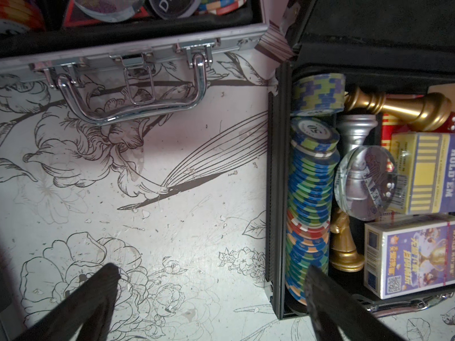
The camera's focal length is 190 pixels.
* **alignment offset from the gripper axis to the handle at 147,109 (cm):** left by 5.1, up by 5.7
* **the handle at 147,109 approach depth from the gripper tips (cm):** 9.3
